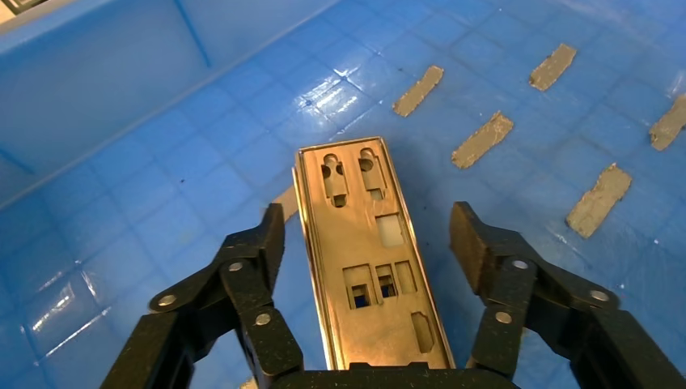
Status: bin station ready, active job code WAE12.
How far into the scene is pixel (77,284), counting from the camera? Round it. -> 18 cm.
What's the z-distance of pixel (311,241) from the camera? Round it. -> 16 cm.
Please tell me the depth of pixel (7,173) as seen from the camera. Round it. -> 19 cm.
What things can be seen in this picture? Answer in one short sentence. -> A shiny metal part with cutouts, black gripper fingers, and several tan strips in a blue bin.
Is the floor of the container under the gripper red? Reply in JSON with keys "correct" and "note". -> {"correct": false, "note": "The floor of the container is blue, not red."}
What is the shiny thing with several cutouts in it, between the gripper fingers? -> A flat rectangular metal part
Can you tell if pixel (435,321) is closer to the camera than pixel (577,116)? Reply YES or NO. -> YES.
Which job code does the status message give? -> WAE12
